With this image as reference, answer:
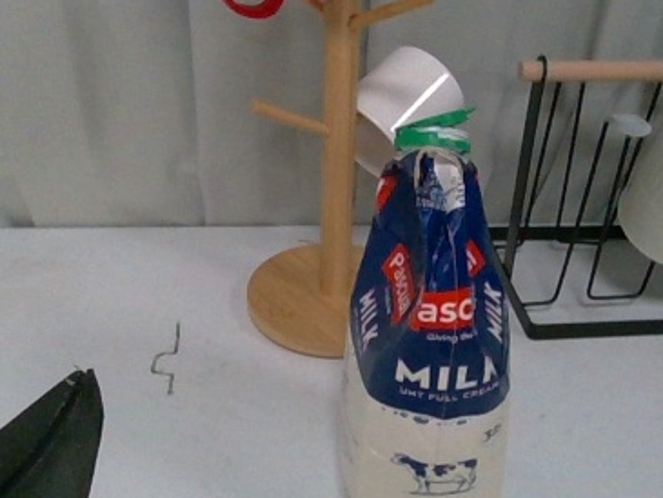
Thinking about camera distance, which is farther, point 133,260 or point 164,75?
point 133,260

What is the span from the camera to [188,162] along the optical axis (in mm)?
560

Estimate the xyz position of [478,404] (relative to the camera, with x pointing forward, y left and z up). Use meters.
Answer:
(0.287, -0.058, -0.061)

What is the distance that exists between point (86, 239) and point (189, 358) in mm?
179

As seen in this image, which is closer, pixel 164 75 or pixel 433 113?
pixel 433 113

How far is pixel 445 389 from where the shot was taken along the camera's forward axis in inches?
11.10

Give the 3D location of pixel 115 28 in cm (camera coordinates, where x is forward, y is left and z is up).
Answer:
(48.8, 14.8, 15.1)

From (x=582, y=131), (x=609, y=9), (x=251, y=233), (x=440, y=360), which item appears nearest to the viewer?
(x=440, y=360)

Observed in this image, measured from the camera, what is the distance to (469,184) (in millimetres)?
268

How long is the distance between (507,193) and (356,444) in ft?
1.104

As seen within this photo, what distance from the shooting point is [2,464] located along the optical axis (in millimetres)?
78

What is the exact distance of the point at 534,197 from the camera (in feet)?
1.861

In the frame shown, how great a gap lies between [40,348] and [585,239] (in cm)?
43.0

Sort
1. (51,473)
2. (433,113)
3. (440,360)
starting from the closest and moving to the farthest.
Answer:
1. (51,473)
2. (440,360)
3. (433,113)

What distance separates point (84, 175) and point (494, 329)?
1.280 feet

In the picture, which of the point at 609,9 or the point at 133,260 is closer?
the point at 609,9

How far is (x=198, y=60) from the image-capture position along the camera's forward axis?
1.631 feet

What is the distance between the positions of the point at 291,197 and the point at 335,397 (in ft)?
0.648

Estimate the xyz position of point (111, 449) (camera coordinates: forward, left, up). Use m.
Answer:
(0.409, 0.124, -0.113)

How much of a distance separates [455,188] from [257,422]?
0.742ft

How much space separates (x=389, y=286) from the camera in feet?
0.940

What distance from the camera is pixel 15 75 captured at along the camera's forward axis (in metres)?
0.497

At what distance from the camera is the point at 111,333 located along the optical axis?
0.493 m
